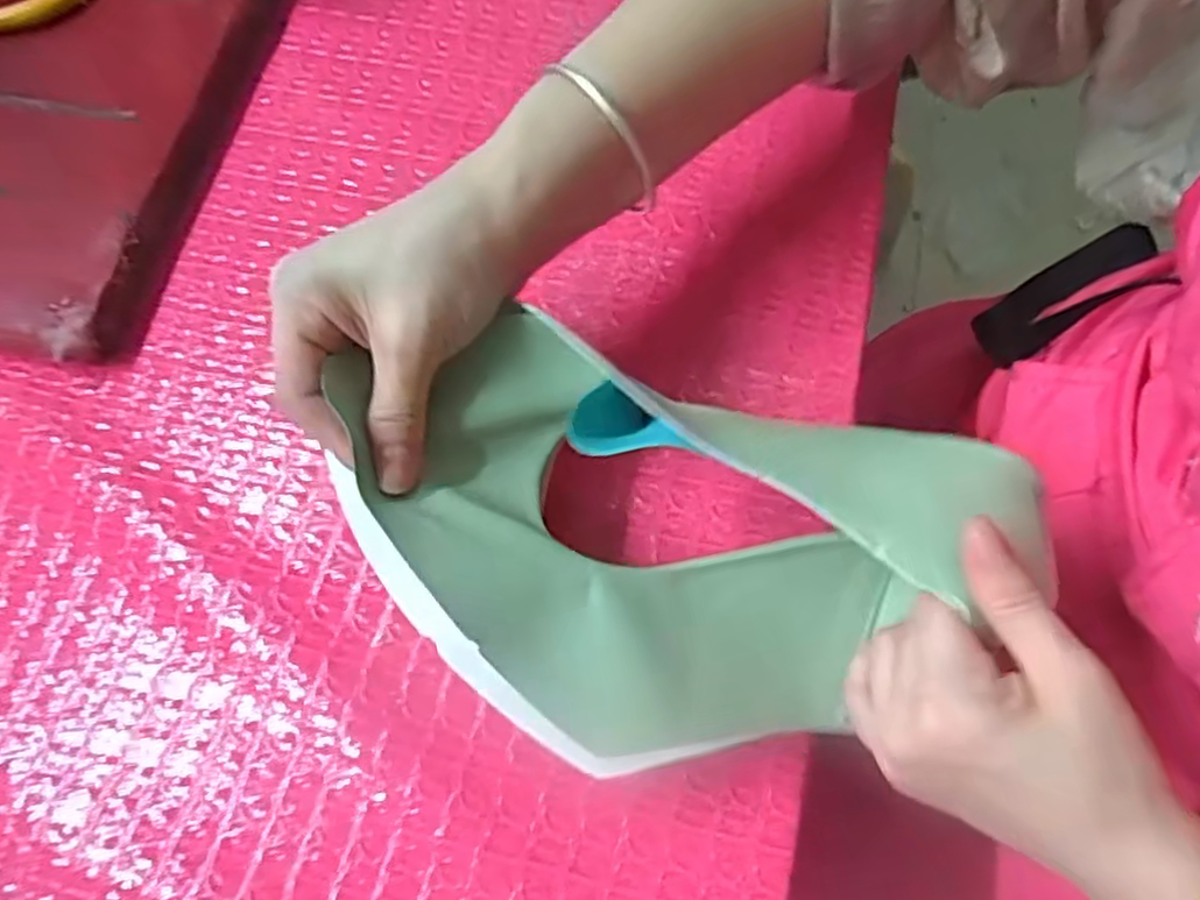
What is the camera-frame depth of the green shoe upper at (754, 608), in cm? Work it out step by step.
Edge pixels: (322, 377), (1056, 595)
Real size across the view ≈ 25.4 cm
Apparent size = √((1056 − 322)² + (595 − 377)²) = 766 px
Focal length ≈ 760 px
Depth = focal length × real size ÷ apparent size = 760 × 25.4 ÷ 766 = 25.2 cm
